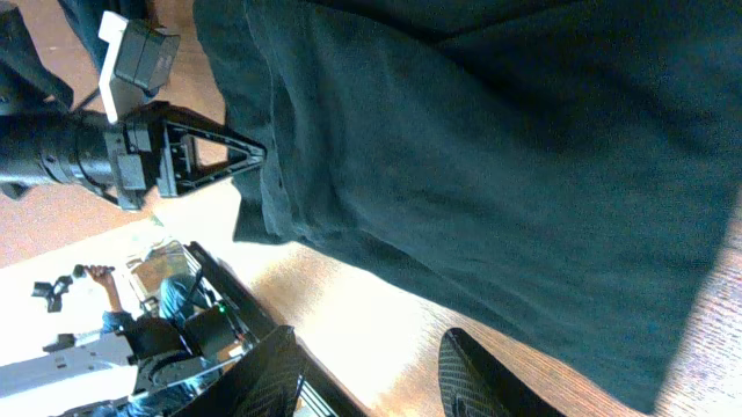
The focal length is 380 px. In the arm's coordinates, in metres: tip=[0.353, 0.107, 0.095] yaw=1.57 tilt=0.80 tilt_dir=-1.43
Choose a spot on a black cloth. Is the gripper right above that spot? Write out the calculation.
Black cloth: pixel (501, 138)
Going straight down, the gripper lands at: (541, 209)
Offset right in the image: about -0.022 m
Offset up in the image: about 0.026 m
Image right, in the arm's axes = (cos(yaw), sin(yaw)) = (cos(1.57), sin(1.57)) = (0.001, 1.000)
Image up, in the arm's axes = (-sin(yaw), cos(yaw)) = (-1.000, 0.001)
Move = offset right * image right + offset up * image up = -0.022 * (0.001, 1.000) + 0.026 * (-1.000, 0.001) = (-0.026, -0.022) m
Target = tip + move = (0.353, 0.107) + (-0.026, -0.022) = (0.327, 0.085) m
Distance to move = sqrt((-0.026)^2 + (-0.022)^2) = 0.034 m
Lined up (within 0.02 m)? 0.034 >= 0.02, so no
